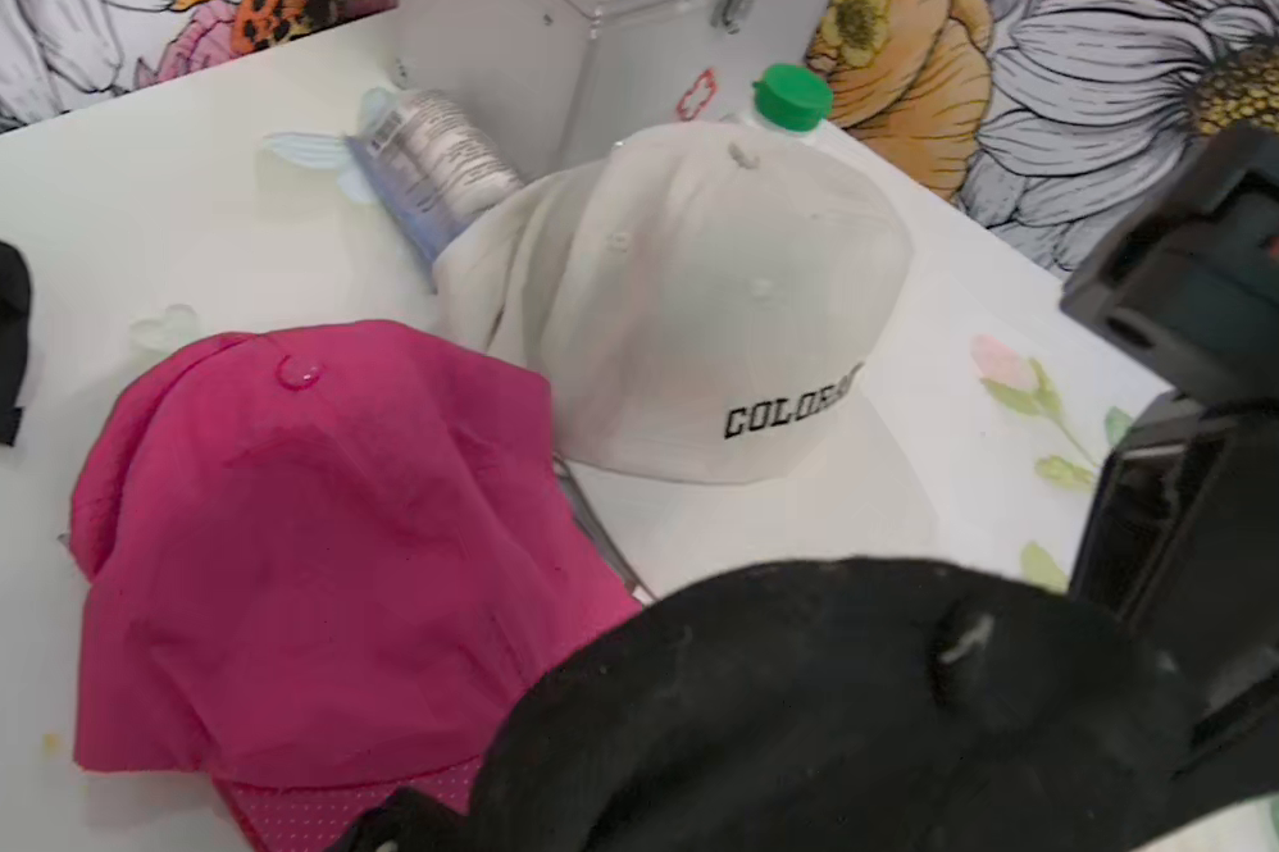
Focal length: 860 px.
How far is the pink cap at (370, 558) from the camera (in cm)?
29.8
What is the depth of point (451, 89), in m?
0.548
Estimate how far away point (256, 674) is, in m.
0.291
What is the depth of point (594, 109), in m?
0.489
